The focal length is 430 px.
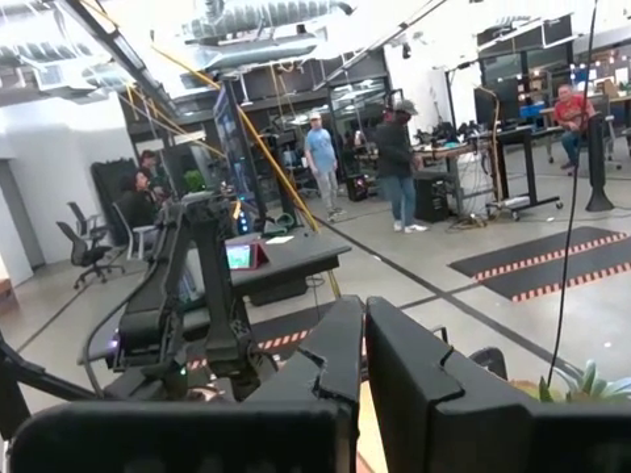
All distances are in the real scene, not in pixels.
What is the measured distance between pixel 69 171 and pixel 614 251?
19.514 feet

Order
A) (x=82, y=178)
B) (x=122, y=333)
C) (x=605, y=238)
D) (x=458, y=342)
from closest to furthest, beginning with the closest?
(x=122, y=333) < (x=458, y=342) < (x=605, y=238) < (x=82, y=178)

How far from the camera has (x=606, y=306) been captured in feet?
8.293

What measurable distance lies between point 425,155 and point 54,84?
4322mm

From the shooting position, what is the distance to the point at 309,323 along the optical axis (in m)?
3.040

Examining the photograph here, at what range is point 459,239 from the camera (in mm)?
4192

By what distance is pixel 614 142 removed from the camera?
604.1 centimetres

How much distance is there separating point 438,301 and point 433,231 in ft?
5.961

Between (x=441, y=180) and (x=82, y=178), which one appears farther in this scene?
(x=82, y=178)

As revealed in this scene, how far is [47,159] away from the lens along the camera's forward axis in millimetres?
5357

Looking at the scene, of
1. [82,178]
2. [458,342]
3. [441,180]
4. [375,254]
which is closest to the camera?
[458,342]

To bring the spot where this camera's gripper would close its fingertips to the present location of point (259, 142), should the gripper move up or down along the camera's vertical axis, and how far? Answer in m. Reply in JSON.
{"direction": "up", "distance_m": 0.323}

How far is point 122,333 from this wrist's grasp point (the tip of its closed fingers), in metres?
0.527

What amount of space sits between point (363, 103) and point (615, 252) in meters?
3.776

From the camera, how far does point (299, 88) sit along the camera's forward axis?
5951 mm

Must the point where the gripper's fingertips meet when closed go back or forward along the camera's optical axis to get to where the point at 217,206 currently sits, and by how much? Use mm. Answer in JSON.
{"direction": "forward", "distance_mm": 627}

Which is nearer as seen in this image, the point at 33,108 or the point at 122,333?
the point at 122,333

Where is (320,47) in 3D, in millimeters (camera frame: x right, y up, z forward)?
(64, 2536, 5703)

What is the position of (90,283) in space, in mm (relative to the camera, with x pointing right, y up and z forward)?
(-2743, -569, 5191)

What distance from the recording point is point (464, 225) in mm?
4642

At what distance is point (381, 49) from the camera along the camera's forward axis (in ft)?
19.048

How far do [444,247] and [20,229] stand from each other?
5.127m

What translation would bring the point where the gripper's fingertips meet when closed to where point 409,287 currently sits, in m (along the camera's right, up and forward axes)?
(0.733, -0.382, 3.237)

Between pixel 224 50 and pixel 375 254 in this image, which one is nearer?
pixel 375 254

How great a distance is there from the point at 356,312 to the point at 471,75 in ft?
20.570

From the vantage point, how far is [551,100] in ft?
17.910

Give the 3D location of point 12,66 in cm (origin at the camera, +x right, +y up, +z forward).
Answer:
(-291.9, 164.2, 411.7)
